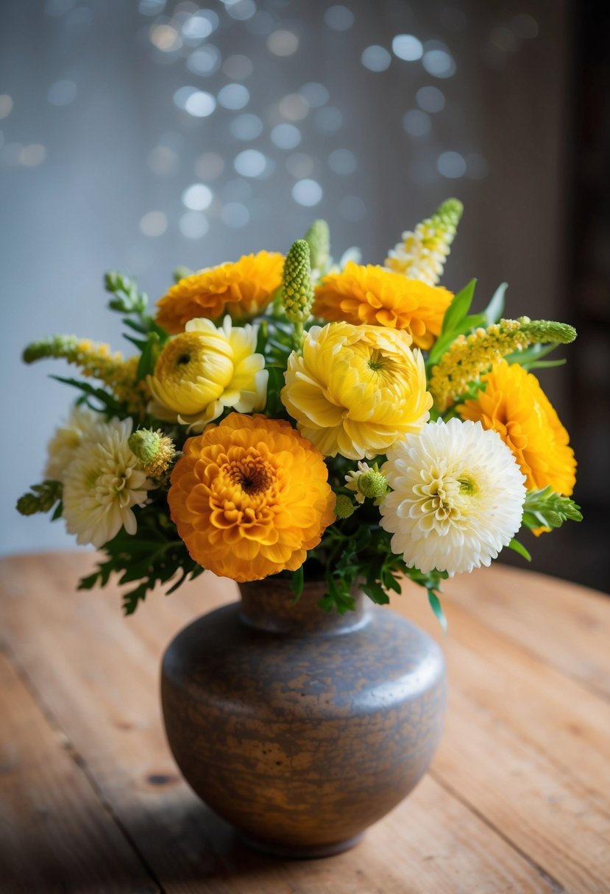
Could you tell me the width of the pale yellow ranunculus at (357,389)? 3.1 inches
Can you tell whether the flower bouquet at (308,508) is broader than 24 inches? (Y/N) N
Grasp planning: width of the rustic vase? 6.5 inches
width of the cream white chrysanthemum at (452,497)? 3.2 inches
